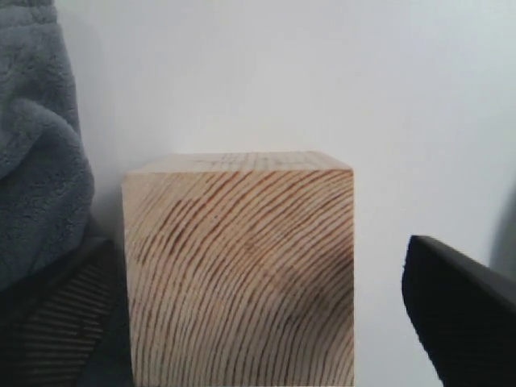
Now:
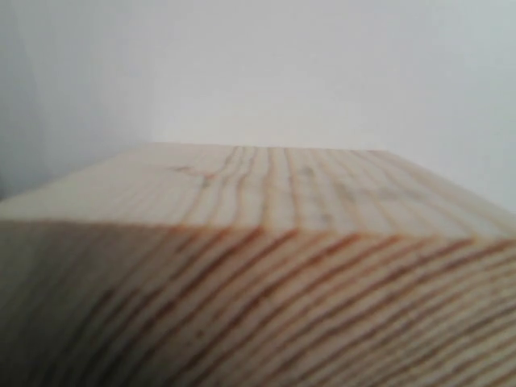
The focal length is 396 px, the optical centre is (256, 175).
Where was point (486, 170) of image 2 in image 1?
[376, 167]
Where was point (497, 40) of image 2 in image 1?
[379, 92]
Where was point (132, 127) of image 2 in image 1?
[164, 138]
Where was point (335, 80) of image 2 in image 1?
[287, 112]
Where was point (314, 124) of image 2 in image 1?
[275, 138]
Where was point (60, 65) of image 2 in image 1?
[122, 100]
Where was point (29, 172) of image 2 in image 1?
[98, 165]
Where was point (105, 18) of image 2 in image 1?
[152, 73]
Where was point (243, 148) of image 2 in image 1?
[232, 151]
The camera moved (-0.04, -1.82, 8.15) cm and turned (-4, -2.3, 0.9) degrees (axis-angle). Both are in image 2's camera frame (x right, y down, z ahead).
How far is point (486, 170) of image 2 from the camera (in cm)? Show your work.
Same point in image 1: (376, 167)
Lens distortion: small
Without the rotation = (376, 167) rotated by (4, 2.3, -0.9) degrees = (394, 137)
Parallax in x = 394 − 486 = -92 px
Pixels from centre = 394 − 256 = 138 px
Depth = (focal length × move right − pixels from centre × move ahead) / parallax = (396 × (-0.04) − 138 × 8.15) / (-92) = (-15.84 − 1124.7) / (-92) = -1140.54 / (-92) = 12.4 cm
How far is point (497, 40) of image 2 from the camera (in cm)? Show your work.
Same point in image 1: (379, 92)
Lens distortion: small
Without the rotation = (379, 92) rotated by (4, 2.3, -0.9) degrees = (397, 59)
Parallax in x = 397 − 497 = -100 px
Pixels from centre = 397 − 256 = 141 px
Depth = (focal length × move right − pixels from centre × move ahead) / parallax = (396 × (-0.04) − 141 × 8.15) / (-100) = (-15.84 − 1149.15) / (-100) = -1164.99 / (-100) = 11.6 cm
